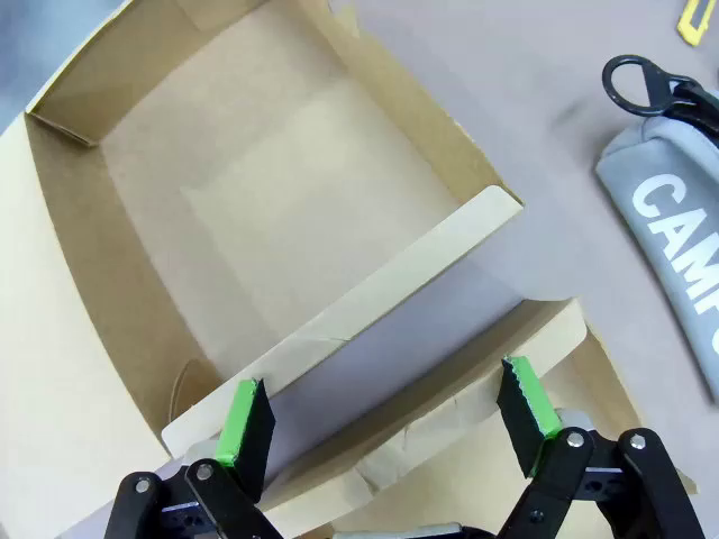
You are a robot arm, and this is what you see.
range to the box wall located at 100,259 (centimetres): 21
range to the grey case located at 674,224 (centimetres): 19
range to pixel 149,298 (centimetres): 24
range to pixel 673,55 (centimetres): 22
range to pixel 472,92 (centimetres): 24
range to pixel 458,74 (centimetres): 25
